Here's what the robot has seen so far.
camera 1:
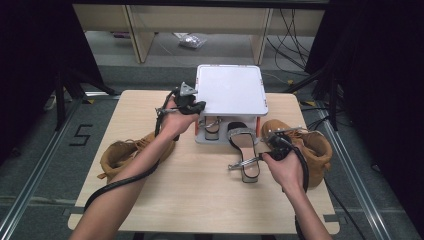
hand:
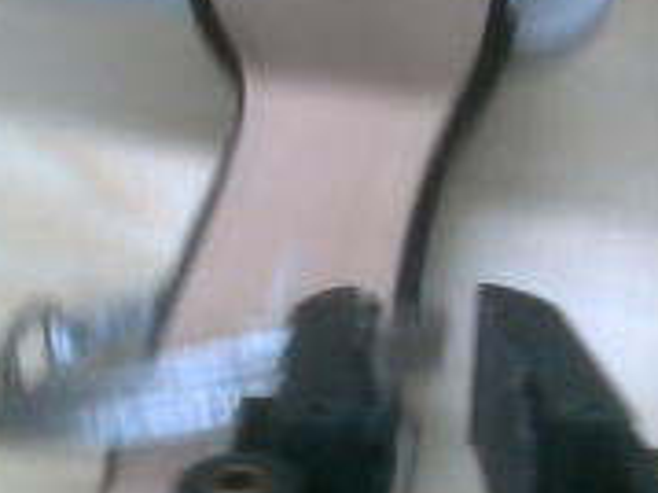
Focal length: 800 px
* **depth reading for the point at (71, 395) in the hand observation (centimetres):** 13.1
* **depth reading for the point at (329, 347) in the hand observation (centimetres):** 9.1
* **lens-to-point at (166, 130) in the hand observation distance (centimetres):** 22.6
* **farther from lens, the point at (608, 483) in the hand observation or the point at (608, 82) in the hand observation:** point at (608, 82) in the hand observation
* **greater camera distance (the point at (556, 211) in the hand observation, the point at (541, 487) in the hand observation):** point at (556, 211) in the hand observation
